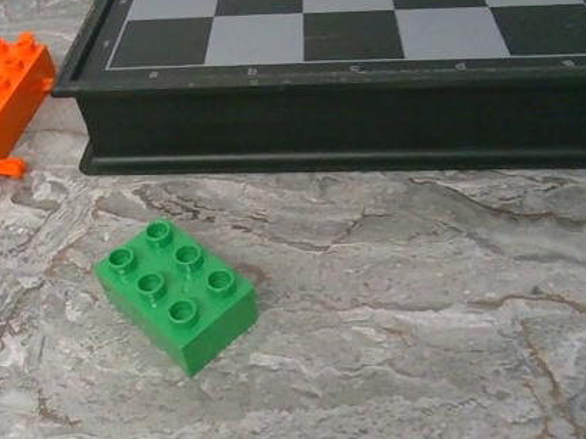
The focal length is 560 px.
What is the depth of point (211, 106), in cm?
22.5
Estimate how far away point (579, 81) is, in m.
0.206
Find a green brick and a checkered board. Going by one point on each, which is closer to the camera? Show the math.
Green brick: at (177, 293), depth ~ 18.4 cm
Checkered board: at (407, 10), depth ~ 24.2 cm
Depths: 18.4 < 24.2
Closer to the camera: green brick
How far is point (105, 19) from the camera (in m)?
0.256
